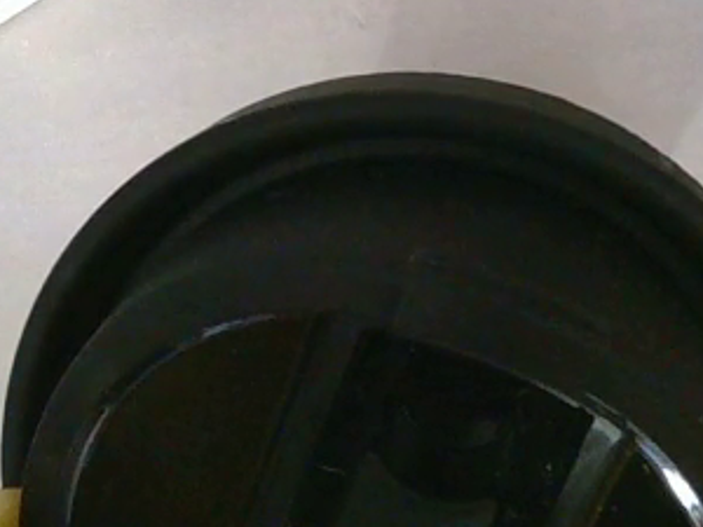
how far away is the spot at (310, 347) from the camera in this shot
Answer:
7.9 centimetres
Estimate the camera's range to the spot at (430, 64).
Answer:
18.8 centimetres
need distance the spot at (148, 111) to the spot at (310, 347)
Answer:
13.6 centimetres
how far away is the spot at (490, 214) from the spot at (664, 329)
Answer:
1.8 centimetres
